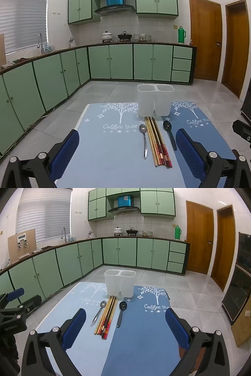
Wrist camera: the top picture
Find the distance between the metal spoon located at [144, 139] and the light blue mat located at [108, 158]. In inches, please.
~5 inches
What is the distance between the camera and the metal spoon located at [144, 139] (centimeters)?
~39 centimeters
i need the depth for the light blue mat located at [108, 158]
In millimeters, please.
~319 millimeters
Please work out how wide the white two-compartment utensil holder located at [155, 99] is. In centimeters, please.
~15 centimeters
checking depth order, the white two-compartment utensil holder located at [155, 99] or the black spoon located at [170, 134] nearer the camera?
the black spoon
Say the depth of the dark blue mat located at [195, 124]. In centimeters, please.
~43 centimeters
